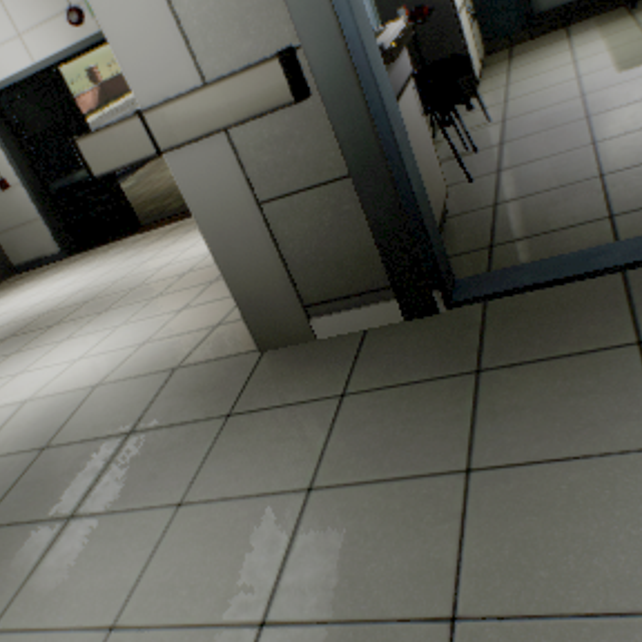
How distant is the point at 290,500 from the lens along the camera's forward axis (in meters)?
2.21

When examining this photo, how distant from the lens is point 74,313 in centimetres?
566

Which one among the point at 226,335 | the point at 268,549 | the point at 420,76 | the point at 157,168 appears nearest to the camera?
the point at 268,549

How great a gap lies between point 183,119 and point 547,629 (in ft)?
6.90

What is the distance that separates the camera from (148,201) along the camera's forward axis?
10.6 metres

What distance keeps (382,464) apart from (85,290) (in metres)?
4.94

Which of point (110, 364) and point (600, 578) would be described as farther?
point (110, 364)

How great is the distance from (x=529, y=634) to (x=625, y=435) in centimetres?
66

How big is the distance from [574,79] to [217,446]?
396cm

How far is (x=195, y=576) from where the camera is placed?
2.06 m

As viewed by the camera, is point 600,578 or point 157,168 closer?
point 600,578

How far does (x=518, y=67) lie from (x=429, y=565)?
5307mm

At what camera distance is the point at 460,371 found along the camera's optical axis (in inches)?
98.2

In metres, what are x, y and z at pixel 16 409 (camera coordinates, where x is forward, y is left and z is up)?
(3.76, 1.65, -0.48)

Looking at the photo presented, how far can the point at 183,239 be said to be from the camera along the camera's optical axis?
7.25 m

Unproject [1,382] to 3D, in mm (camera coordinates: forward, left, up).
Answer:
(4393, 2033, -397)

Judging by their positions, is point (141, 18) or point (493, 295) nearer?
point (141, 18)

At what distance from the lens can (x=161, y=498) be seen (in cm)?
249

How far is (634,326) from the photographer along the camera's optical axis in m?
2.35

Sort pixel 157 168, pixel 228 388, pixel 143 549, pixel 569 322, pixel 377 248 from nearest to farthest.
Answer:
pixel 143 549
pixel 569 322
pixel 377 248
pixel 228 388
pixel 157 168

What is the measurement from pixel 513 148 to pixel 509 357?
228cm

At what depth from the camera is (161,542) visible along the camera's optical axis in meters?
2.26

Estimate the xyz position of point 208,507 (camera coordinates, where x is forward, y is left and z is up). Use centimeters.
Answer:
(234, 38, -63)
